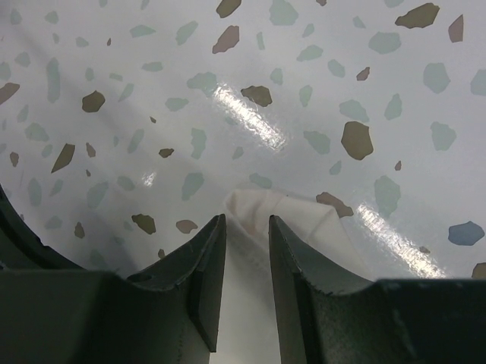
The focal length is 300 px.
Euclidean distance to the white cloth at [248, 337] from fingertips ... 75 mm
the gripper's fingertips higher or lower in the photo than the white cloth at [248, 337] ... higher
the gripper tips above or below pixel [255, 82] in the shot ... below
